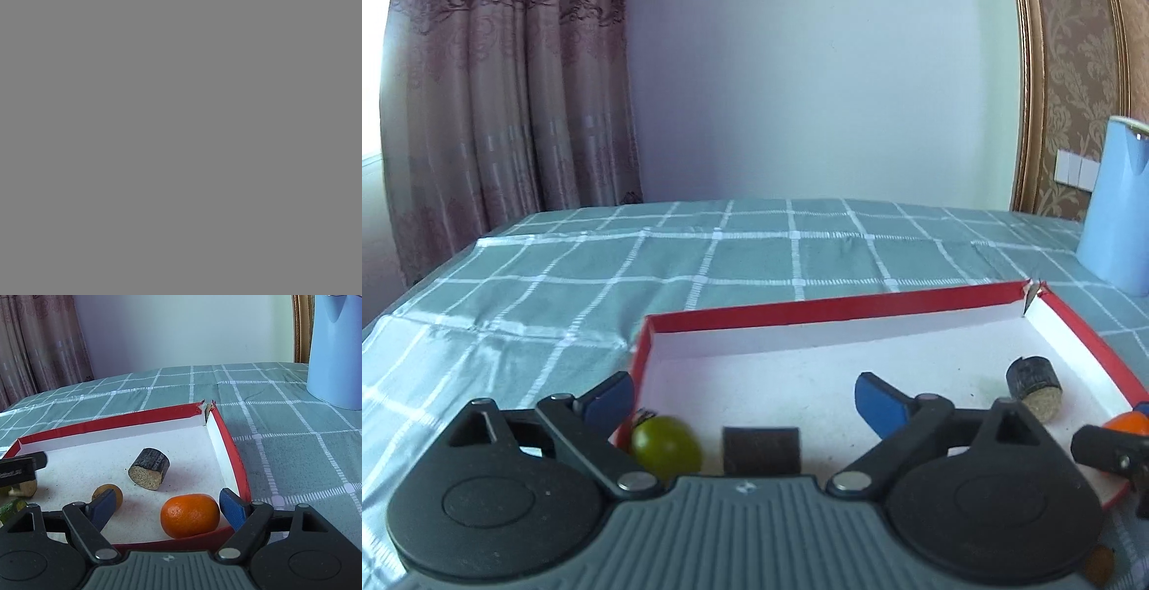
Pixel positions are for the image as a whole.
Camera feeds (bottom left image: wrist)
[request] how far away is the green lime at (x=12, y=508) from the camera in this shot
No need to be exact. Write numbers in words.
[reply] Six inches
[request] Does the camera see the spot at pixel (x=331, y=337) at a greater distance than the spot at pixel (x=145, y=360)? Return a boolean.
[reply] False
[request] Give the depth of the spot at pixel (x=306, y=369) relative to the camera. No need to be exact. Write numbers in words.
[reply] Twenty inches
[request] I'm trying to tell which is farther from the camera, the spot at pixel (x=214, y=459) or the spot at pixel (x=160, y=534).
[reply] The spot at pixel (x=214, y=459)
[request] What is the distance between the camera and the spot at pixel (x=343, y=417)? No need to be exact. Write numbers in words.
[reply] Eleven inches
